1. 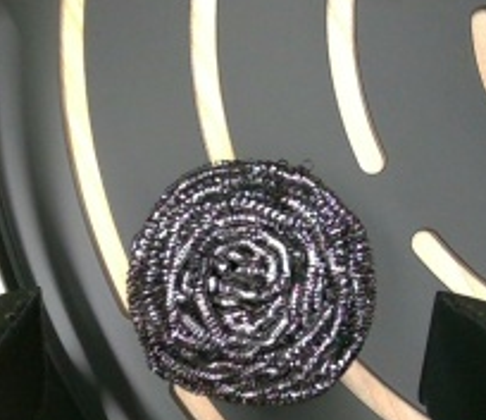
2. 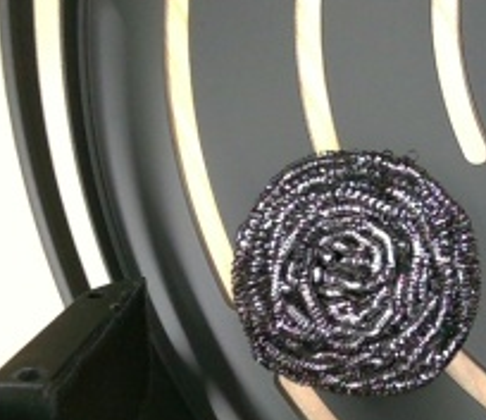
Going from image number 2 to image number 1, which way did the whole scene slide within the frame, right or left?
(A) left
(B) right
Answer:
(A)
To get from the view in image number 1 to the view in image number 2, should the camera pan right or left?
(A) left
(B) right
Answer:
(A)
